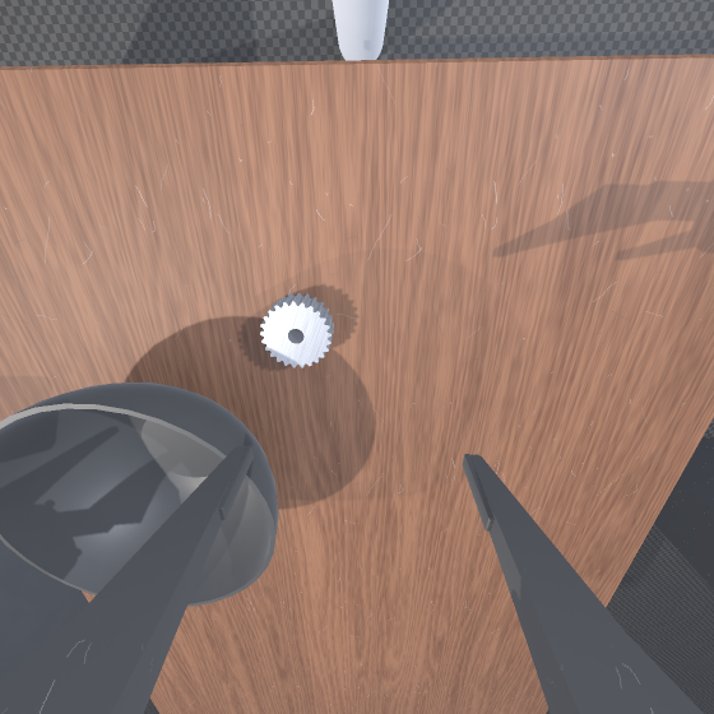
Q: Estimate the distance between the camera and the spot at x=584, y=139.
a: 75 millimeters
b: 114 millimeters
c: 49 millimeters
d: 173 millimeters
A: d
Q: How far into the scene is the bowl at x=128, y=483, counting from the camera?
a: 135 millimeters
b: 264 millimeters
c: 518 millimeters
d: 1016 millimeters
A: b
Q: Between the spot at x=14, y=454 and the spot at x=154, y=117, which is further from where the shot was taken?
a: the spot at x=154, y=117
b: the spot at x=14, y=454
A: b
